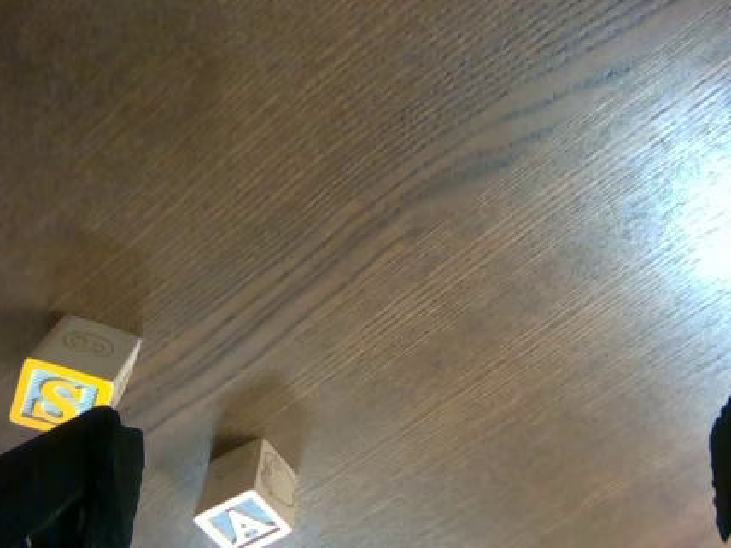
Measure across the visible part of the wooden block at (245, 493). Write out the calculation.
True size ≈ 3.9 cm
Opposite edges: (202, 493), (294, 493)
Size in pixels = 294 − 202 = 92 px
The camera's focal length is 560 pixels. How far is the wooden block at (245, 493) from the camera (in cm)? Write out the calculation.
Distance = focal length × true size / size in pixels = 560 × 3.9 / 92 = 23.7 cm
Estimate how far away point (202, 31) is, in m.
0.18
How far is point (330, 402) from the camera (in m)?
0.24
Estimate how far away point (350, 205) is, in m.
0.21
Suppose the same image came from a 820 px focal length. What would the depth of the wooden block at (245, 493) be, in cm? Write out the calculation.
Distance = focal length × true size / size in pixels = 820 × 3.9 / 92 = 34.8 cm
